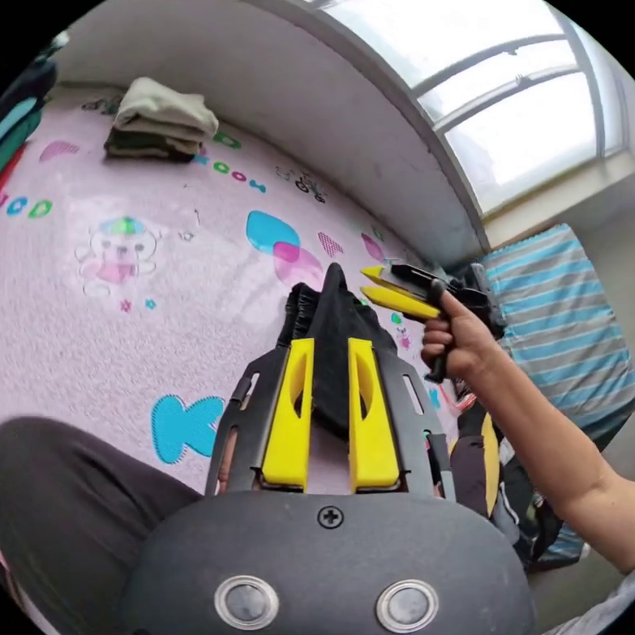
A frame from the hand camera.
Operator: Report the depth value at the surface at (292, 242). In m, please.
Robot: The surface at (292, 242) sits about 0.602 m away.
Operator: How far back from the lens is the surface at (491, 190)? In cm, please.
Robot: Approximately 137.5 cm.
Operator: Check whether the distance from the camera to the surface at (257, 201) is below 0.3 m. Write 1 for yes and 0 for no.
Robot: 0
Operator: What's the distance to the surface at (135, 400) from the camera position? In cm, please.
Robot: Roughly 22.6 cm.
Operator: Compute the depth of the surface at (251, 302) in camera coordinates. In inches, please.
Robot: It's about 16.8 in away.
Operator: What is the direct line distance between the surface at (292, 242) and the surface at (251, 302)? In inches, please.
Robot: Close to 9.9 in.
